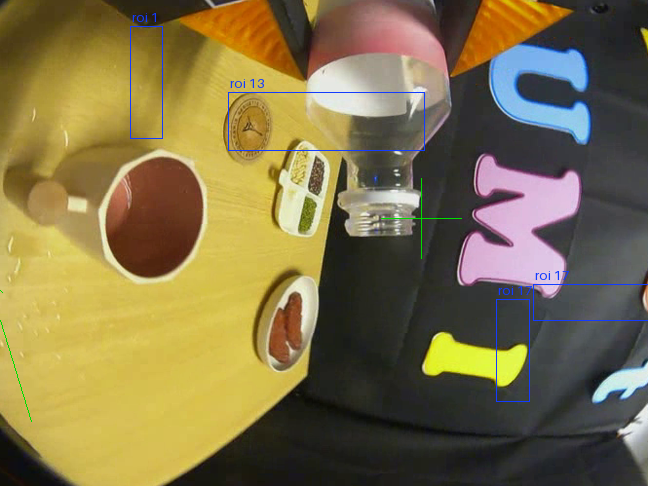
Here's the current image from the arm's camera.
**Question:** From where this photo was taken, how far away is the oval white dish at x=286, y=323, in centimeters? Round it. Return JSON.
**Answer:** {"result_cm": 62}

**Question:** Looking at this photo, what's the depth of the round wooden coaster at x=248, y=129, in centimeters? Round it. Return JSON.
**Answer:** {"result_cm": 37}

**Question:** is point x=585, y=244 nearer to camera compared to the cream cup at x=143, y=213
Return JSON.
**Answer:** {"result": false}

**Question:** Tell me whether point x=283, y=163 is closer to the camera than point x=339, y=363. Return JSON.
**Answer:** {"result": true}

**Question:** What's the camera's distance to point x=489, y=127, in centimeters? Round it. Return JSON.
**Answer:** {"result_cm": 63}

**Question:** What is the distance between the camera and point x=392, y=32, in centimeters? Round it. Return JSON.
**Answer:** {"result_cm": 9}

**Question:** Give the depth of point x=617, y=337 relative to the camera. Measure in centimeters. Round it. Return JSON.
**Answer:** {"result_cm": 61}

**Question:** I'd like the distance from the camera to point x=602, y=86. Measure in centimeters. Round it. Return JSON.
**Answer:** {"result_cm": 49}

